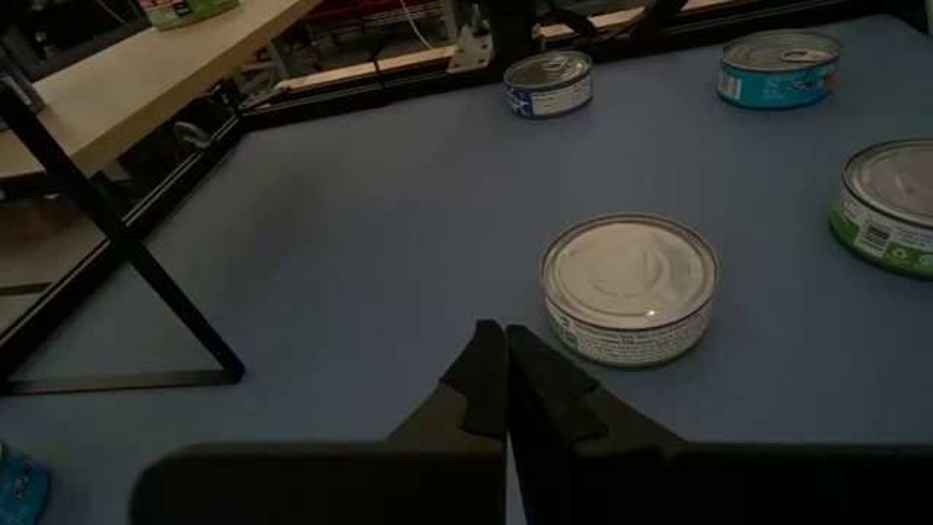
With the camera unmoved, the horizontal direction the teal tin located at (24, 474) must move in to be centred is right.
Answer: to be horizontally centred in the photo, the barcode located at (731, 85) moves left.
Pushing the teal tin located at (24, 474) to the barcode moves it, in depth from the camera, farther
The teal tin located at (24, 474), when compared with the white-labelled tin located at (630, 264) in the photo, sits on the left.
